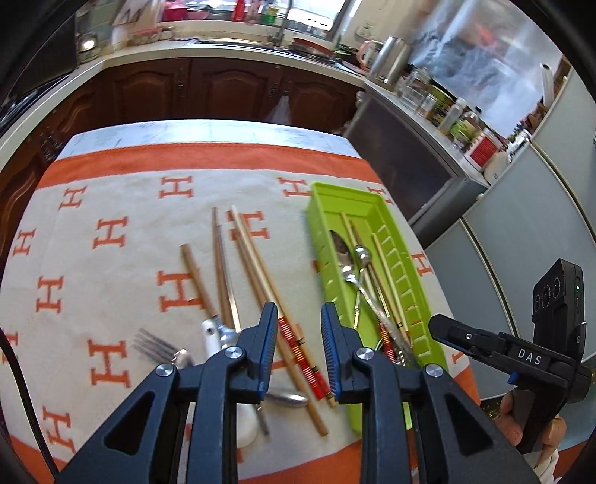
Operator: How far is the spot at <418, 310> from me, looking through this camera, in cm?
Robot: 24.2cm
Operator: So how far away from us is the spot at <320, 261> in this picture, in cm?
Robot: 26.2cm
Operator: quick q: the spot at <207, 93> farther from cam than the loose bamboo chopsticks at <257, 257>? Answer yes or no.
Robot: yes
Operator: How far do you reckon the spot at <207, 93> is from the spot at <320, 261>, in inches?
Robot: 32.8in
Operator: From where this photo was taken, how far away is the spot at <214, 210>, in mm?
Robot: 267mm
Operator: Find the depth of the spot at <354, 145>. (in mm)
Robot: 921mm
